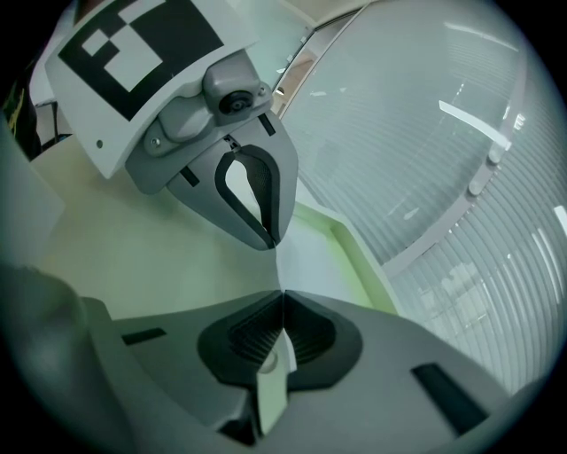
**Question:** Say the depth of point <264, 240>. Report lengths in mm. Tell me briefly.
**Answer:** The estimated depth of point <264, 240> from the camera is 136mm.

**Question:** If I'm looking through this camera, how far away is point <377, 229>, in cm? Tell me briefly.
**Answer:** The z-distance from the camera to point <377, 229> is 31.5cm.

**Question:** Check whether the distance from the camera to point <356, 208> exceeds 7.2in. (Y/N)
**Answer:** Y

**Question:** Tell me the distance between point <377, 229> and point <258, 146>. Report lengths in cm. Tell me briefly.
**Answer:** From point <377, 229> to point <258, 146> it is 35.8cm.

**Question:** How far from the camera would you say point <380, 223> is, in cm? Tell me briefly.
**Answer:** The depth of point <380, 223> is 31.0cm.

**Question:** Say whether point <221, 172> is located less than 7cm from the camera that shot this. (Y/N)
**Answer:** N

